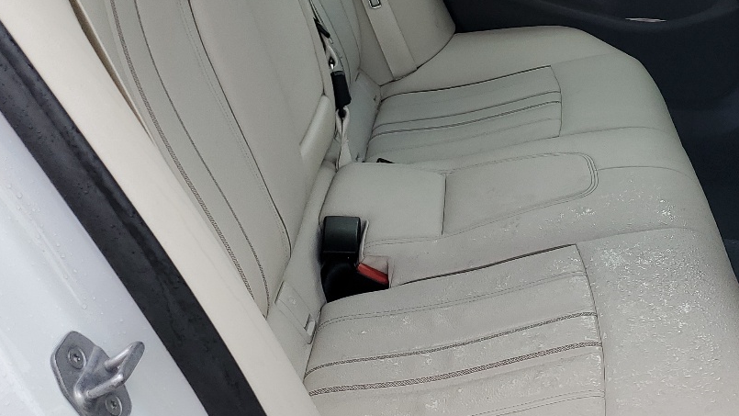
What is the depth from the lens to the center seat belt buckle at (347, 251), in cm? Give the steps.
Edge pixels: (333, 215), (333, 301)
Real size across the line of sight ≈ 11.4 cm
Apparent size = 301 − 215 = 86 px
Focal length ≈ 1100 px
Depth = focal length × real size / apparent size = 1100 × 11.4 / 86 = 145.8 cm
